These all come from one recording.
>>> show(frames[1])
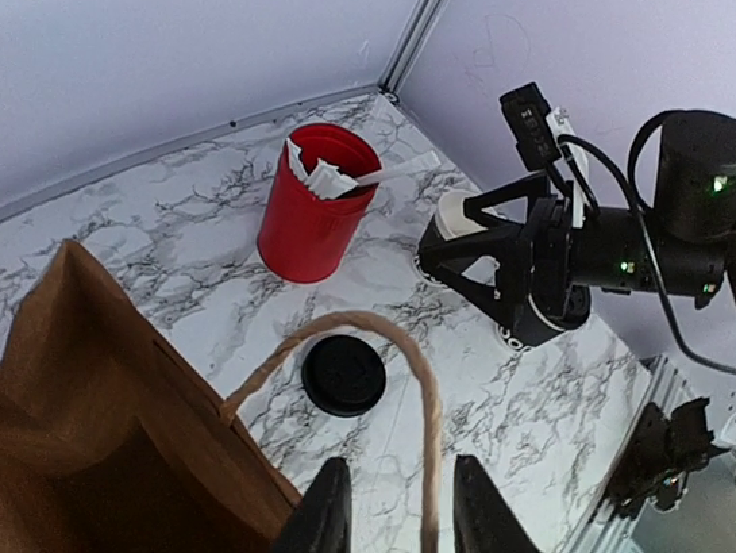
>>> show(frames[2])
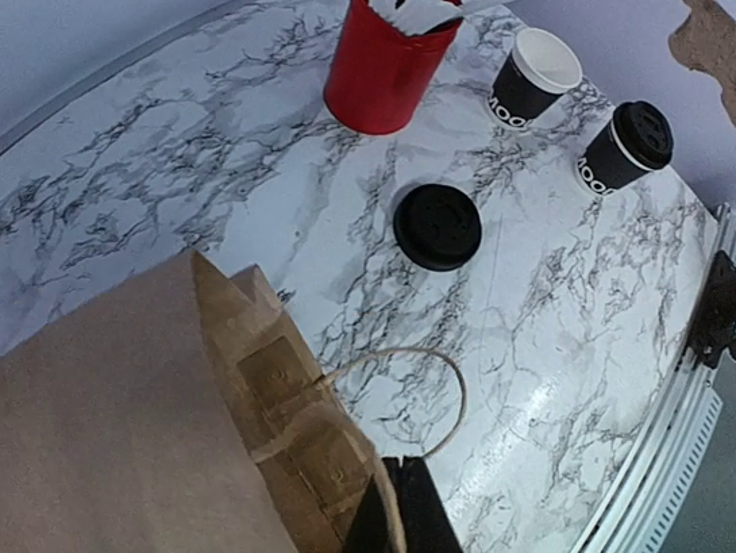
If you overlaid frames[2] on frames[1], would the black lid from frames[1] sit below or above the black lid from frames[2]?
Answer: Below.
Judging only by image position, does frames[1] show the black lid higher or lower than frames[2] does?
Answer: Lower.
